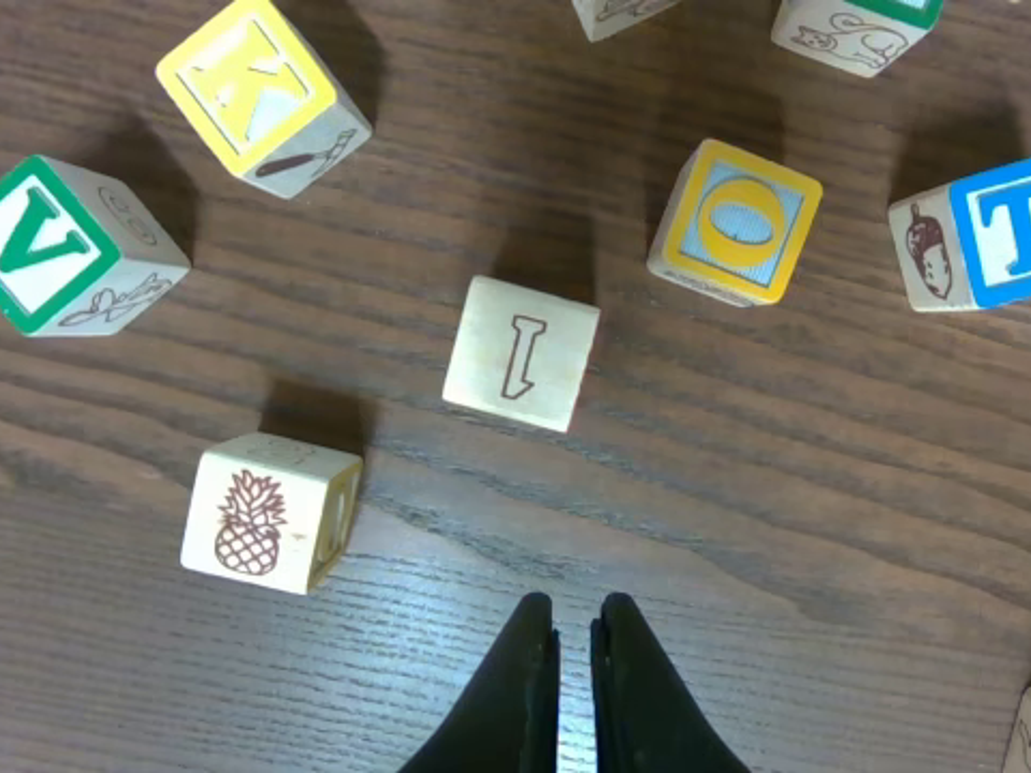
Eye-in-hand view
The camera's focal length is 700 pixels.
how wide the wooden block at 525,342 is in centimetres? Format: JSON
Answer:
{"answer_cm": 2.9}
